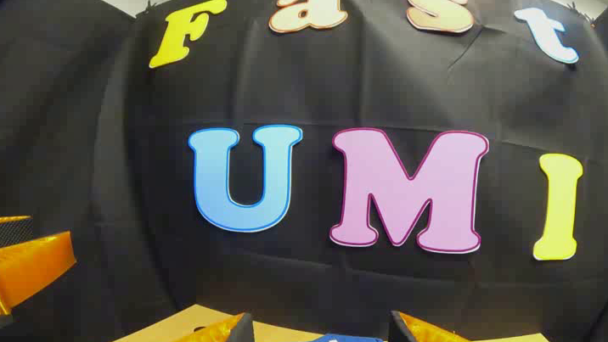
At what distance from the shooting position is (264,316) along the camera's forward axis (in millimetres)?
683

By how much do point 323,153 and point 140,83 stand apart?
2.295ft

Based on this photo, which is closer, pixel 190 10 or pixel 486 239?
pixel 486 239

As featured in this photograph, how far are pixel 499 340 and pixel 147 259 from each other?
1133 millimetres

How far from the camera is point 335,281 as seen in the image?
62.4cm

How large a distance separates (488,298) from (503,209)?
263mm

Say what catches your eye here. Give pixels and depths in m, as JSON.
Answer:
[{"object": "yellow table", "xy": [175, 323], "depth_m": 0.603}]

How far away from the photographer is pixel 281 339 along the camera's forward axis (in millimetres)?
595

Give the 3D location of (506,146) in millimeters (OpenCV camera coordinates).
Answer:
(474, -83, 512)

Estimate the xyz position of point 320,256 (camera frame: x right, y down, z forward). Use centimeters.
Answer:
(4.0, 24.0, 64.0)

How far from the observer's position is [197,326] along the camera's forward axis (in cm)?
61.2

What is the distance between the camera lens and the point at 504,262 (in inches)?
19.12

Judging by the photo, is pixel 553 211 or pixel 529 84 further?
pixel 529 84

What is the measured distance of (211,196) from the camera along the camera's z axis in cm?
72.2

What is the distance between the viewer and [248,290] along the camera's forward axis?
0.698 meters

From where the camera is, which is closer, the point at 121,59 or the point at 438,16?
the point at 438,16

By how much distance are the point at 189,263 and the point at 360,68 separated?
2.655 feet

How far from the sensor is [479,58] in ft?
1.804
